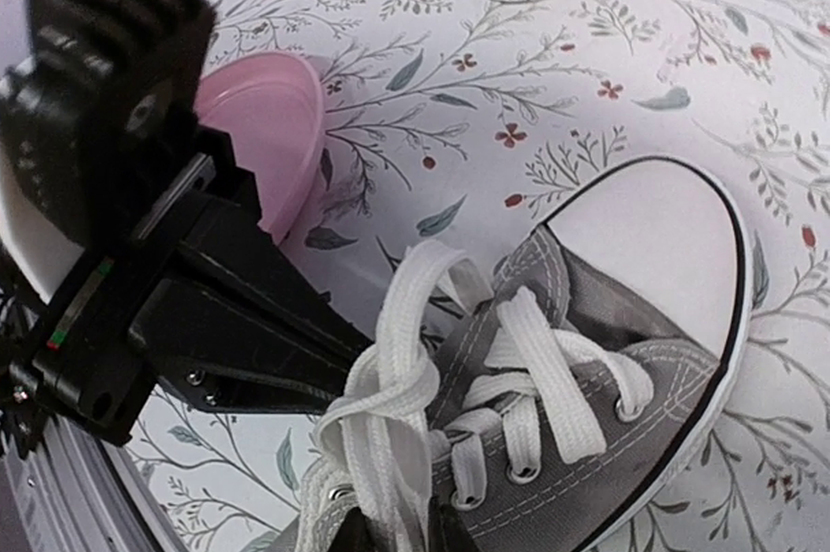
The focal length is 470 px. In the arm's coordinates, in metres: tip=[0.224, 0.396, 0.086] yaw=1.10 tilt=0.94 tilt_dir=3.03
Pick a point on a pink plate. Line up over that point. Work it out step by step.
Pink plate: pixel (263, 97)
Going straight down, the gripper lands at: (400, 523)
Gap right in the picture: about -0.128 m
Gap up in the picture: about 0.248 m
Picture right, in the arm's axes = (cos(yaw), sin(yaw)) = (cos(1.10), sin(1.10)) = (0.454, 0.891)
Picture up, in the arm's axes = (-sin(yaw), cos(yaw)) = (-0.891, 0.454)
Move = gap right * picture right + gap up * picture up = -0.128 * (0.454, 0.891) + 0.248 * (-0.891, 0.454) = (-0.279, -0.001) m
New position = tip + move = (0.224, 0.396) + (-0.279, -0.001) = (-0.055, 0.395) m
Distance to move = sqrt((-0.279)^2 + (-0.001)^2) = 0.279 m
Lined up to begin with (within 0.02 m)? 0.279 >= 0.02, so no
